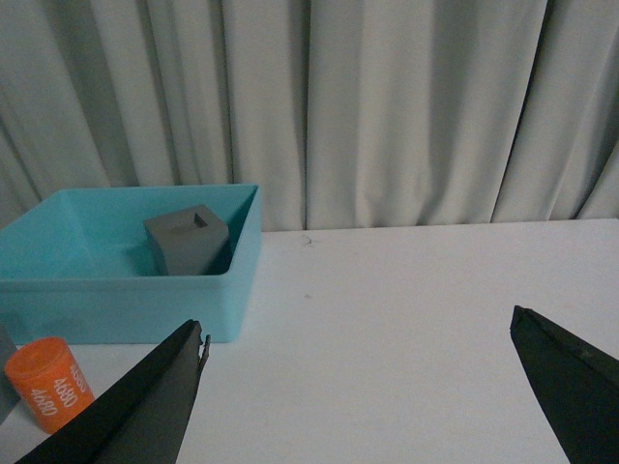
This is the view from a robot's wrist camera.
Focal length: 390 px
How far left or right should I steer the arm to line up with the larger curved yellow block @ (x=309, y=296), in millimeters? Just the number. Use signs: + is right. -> Can't see any larger curved yellow block
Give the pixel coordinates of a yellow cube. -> Yellow cube not visible
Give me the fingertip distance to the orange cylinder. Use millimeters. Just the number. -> 335
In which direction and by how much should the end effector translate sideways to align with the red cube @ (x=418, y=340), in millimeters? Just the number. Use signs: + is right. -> Red cube not found
